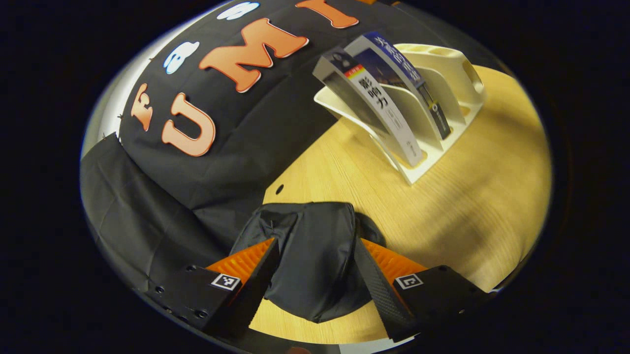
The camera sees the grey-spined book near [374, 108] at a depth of 18.9 centimeters.
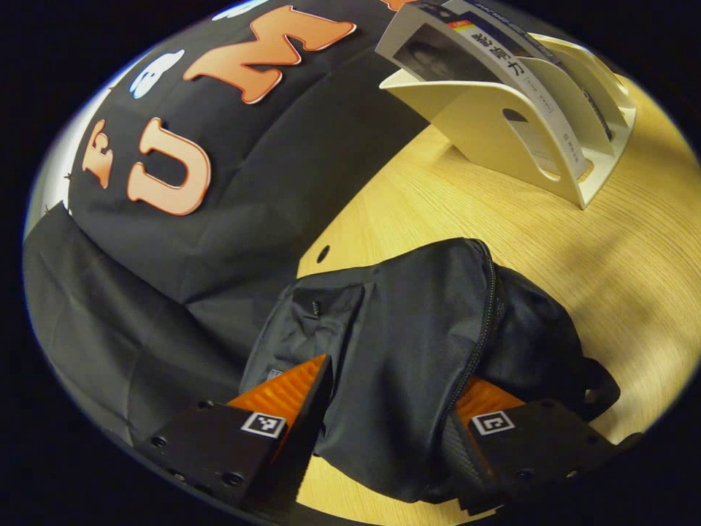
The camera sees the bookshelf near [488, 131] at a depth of 16.3 centimeters.
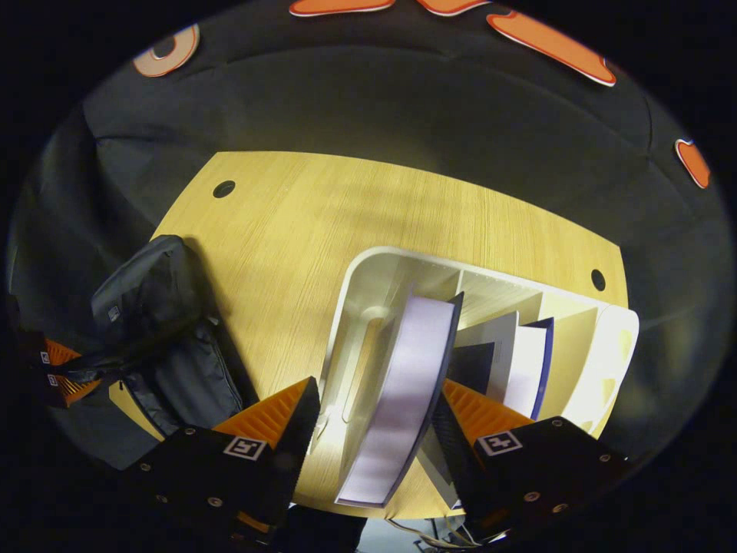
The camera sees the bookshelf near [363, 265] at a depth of 18.4 centimeters.
